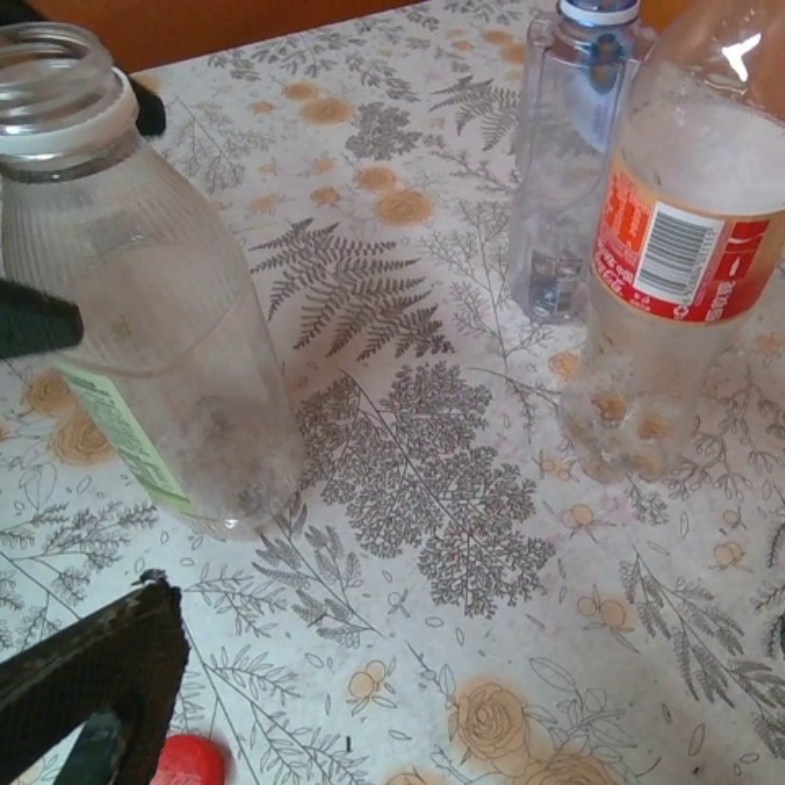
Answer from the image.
1. Which horizontal direction does the yellow-green label near (131, 437) take toward the red-and-white labelled bottle near (700, 229) in this image, right or left?
right
2. Does the gripper move away from the bluish bottle near (569, 164) when it travels right?
No
3. The bluish bottle near (569, 164) is staying where it is; to get the red-and-white labelled bottle near (700, 229) there, must it go farther from the camera or closer to it?
farther
4. Which way in the image, up or down, should the robot move the bluish bottle near (569, 164) to put it at the yellow-green label near (131, 437)?
down
5. Looking at the frame, which way is the red-and-white labelled bottle near (700, 229) from the yellow-green label near (131, 437), up or down?
up
